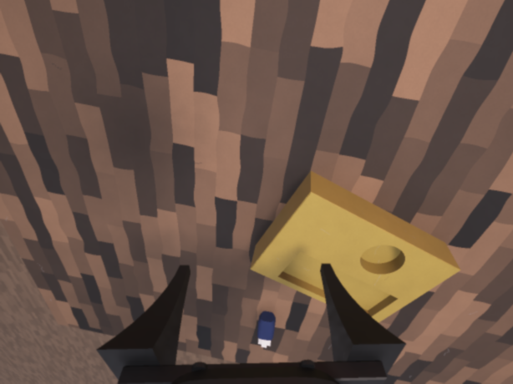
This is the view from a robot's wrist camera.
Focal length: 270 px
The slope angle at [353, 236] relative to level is 0°.
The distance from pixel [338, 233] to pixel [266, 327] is 13.7 cm.
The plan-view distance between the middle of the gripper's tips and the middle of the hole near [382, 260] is 7.4 cm.
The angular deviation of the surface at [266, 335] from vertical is 88°.
